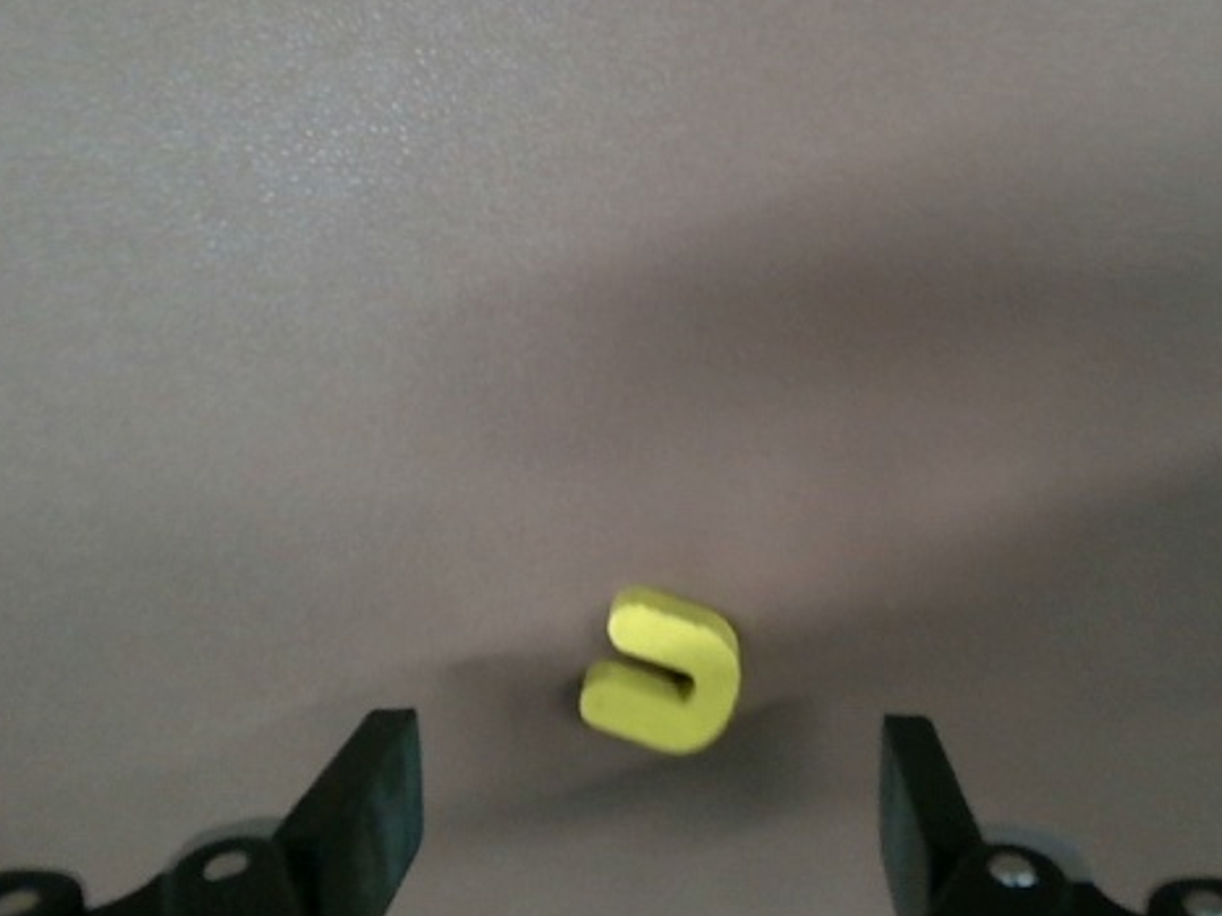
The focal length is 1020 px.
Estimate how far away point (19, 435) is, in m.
0.168
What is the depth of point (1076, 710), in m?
0.176
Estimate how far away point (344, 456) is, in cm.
16.9
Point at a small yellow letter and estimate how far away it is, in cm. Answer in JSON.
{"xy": [673, 705], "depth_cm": 16.8}
